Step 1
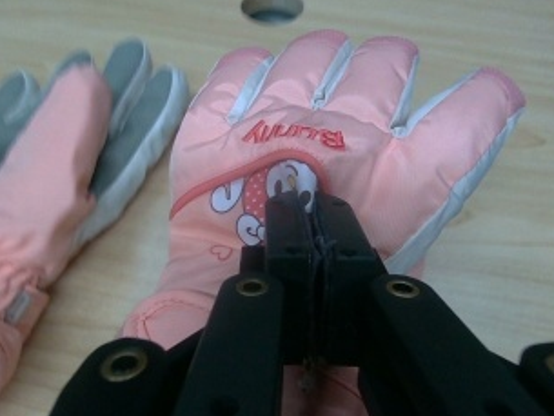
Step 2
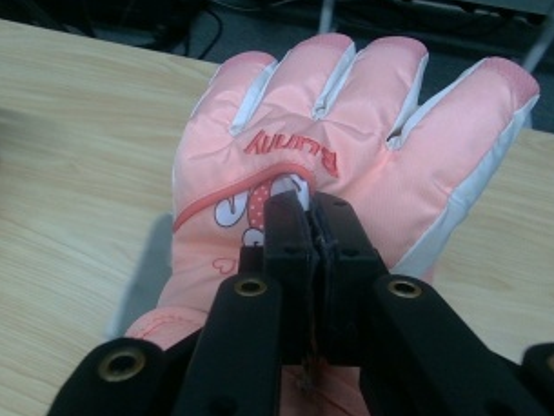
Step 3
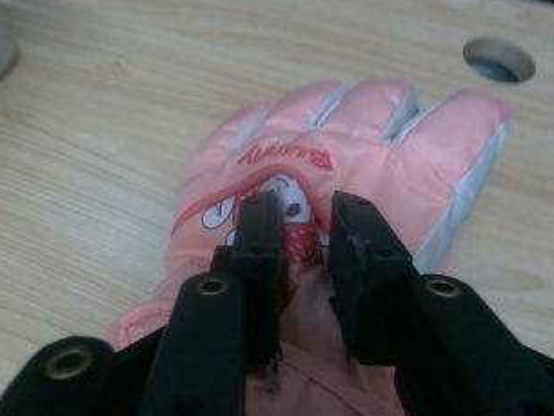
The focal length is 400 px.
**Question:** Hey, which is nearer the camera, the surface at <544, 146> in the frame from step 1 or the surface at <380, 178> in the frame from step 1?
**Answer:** the surface at <380, 178> in the frame from step 1

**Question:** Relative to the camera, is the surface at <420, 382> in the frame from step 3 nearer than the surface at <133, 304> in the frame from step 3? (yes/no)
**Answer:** yes

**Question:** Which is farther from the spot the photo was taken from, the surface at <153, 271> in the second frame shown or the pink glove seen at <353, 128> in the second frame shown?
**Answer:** the surface at <153, 271> in the second frame shown

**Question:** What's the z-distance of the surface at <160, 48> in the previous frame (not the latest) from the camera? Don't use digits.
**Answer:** one hundred fifty-three centimetres

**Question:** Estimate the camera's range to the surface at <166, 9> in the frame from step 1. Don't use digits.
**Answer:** thirty-one centimetres

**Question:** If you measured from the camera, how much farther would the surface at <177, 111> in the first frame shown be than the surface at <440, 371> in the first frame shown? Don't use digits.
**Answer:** sixteen centimetres

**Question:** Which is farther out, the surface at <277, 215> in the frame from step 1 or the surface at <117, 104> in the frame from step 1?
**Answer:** the surface at <117, 104> in the frame from step 1

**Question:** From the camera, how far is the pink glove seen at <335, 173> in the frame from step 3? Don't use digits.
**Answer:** twelve centimetres

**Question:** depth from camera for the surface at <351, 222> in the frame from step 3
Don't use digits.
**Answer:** nine centimetres

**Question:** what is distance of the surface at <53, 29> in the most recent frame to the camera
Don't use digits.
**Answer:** twenty-seven centimetres

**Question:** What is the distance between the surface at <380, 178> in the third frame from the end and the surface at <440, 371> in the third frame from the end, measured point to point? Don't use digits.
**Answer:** eight centimetres

